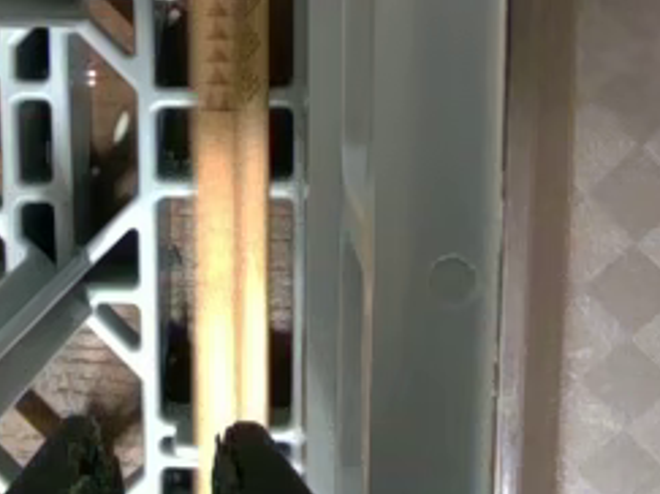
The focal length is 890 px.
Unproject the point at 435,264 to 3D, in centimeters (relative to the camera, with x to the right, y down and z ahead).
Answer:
(0.8, 0.1, 7.2)

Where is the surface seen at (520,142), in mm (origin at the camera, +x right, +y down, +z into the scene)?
(33, -19, 165)

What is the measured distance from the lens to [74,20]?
136 mm

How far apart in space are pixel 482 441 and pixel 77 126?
0.100 m

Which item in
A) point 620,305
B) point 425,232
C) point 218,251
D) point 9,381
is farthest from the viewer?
point 620,305

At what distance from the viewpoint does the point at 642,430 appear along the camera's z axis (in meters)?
0.180

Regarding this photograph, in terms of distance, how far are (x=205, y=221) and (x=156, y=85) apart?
0.082ft

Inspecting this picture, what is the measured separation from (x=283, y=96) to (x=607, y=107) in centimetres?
5.7

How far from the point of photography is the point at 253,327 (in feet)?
0.512

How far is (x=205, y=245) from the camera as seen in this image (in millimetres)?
153

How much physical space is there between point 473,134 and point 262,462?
0.036 metres

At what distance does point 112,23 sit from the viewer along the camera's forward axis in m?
0.148

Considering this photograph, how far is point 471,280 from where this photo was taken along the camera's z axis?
7.2 cm

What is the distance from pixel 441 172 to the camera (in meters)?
0.070

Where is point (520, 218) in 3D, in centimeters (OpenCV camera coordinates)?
(3.3, -0.6, 16.8)

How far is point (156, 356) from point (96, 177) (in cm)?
3.4

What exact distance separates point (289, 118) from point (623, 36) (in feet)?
0.196

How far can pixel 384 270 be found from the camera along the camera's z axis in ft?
0.237

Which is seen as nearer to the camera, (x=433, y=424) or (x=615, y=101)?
(x=433, y=424)

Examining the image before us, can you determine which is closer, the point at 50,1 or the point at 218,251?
the point at 50,1

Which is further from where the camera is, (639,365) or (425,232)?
(639,365)

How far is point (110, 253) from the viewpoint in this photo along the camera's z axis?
16.0 cm

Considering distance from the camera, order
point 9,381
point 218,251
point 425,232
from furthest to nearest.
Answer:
point 218,251 → point 9,381 → point 425,232
